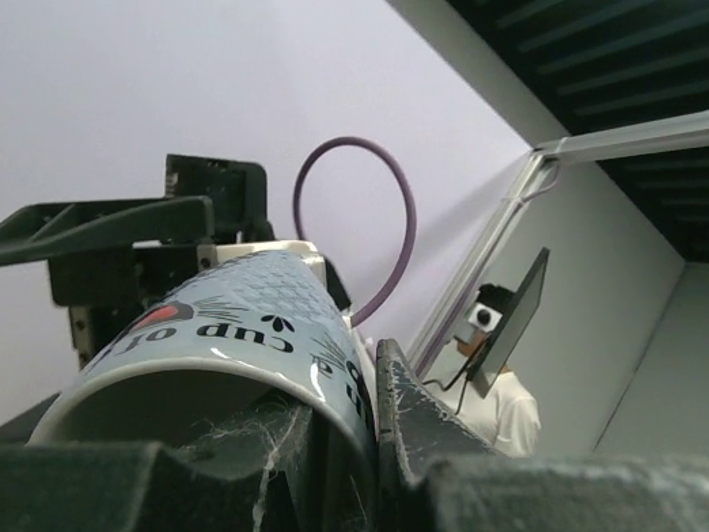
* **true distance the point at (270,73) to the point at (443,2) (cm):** 271.1
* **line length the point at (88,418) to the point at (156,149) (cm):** 60.8
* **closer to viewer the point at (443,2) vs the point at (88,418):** point at (88,418)
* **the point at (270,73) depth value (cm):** 71.4
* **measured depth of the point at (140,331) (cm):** 11.3
